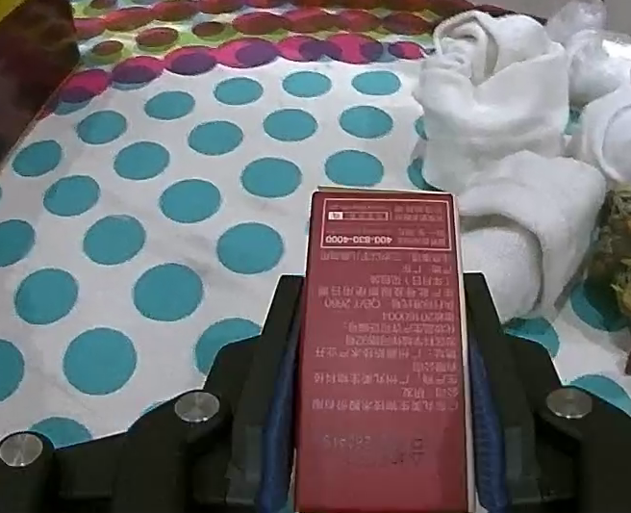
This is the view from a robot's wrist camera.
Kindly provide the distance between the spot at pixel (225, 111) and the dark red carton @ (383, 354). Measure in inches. 7.7 inches
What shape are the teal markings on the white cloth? Round dots
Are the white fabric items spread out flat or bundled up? They are bundled up.
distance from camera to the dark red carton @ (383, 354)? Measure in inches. 3.8 inches
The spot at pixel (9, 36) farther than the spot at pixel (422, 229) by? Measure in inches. 4.5 inches
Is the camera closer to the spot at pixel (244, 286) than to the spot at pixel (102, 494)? No
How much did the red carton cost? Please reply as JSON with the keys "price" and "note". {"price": null, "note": "The photo can't show what the carton cost."}
